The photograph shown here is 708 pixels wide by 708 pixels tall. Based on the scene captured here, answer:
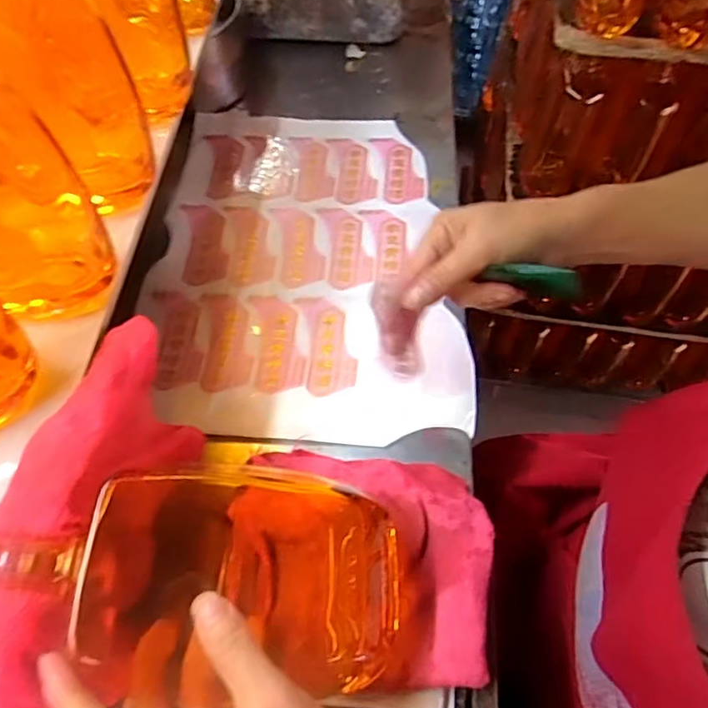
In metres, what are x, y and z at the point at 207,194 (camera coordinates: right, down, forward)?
(-0.153, -0.166, 0.599)

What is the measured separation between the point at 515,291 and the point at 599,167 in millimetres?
423

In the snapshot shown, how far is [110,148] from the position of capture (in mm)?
408

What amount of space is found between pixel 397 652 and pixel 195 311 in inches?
13.08

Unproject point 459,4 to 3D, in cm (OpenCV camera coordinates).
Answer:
(30.5, -100.9, 166.2)

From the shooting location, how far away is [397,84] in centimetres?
68.5

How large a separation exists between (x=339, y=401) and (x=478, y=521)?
15.1 cm

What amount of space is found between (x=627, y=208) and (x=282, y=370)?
0.280m

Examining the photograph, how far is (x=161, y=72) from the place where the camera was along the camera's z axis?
1.549 feet

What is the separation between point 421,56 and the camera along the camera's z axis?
731 millimetres

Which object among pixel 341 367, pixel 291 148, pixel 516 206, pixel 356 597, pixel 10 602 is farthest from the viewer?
pixel 291 148

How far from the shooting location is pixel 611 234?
0.371m

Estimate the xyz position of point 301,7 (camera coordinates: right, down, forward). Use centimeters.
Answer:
(-6.2, -40.8, 67.8)

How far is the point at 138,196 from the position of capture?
417 mm

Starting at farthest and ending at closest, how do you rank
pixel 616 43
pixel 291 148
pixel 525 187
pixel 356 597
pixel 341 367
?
pixel 525 187, pixel 291 148, pixel 616 43, pixel 341 367, pixel 356 597

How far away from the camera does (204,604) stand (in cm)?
26.0

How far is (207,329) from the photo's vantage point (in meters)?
0.506

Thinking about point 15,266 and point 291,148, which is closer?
point 15,266

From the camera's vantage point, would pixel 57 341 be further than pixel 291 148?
No

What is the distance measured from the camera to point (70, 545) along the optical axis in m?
0.276

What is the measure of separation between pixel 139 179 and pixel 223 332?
14.3 cm

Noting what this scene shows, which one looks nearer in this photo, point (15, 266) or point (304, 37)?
point (15, 266)

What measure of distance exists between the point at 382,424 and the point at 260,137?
37.8 centimetres
